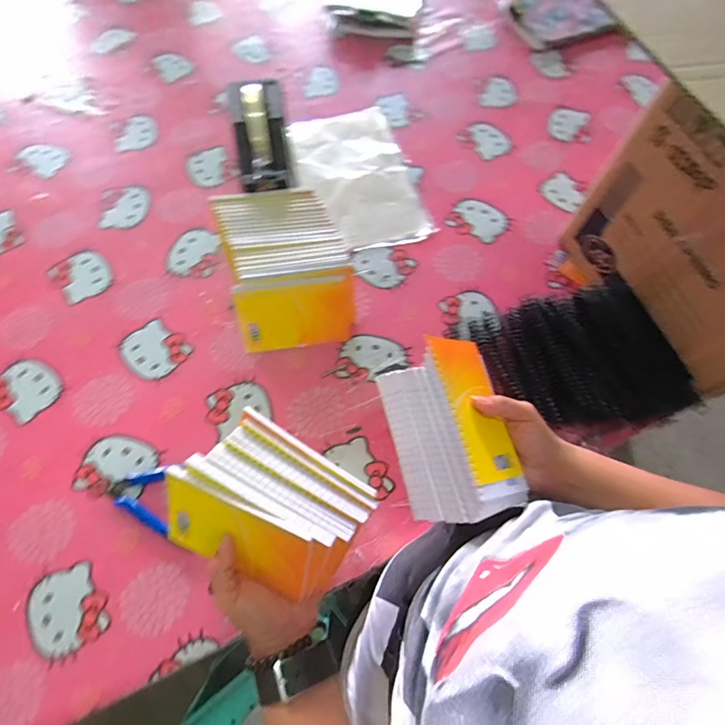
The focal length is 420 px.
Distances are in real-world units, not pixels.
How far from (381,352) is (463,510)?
0.833 ft

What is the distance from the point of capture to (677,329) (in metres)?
0.487

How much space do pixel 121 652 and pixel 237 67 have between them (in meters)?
0.884

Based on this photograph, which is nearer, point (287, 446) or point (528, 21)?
point (287, 446)

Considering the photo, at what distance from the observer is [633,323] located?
50.2cm

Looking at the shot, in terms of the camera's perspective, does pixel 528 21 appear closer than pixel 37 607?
No

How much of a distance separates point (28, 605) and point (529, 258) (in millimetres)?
726

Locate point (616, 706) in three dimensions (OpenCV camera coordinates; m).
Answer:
(0.096, 0.131, 0.160)

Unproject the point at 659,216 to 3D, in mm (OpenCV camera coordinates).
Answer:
(316, -155, 473)

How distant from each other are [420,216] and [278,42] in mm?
482

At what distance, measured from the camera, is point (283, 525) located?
306mm

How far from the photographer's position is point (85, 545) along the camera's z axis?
1.400 ft

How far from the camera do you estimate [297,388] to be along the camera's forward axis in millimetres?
512

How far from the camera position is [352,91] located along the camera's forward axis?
0.762 m

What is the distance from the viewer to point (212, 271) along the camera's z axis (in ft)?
1.885

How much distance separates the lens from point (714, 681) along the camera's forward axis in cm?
15.8

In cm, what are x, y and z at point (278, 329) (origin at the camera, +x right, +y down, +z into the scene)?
(-10.3, -3.9, 51.5)

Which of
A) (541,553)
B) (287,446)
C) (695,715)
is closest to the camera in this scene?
(695,715)

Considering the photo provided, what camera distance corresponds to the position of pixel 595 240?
559mm

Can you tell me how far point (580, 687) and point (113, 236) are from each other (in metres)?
0.684

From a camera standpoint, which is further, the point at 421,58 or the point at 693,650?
the point at 421,58

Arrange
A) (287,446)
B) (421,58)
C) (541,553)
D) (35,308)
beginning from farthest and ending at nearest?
(421,58) → (35,308) → (287,446) → (541,553)

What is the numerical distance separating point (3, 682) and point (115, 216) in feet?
1.840
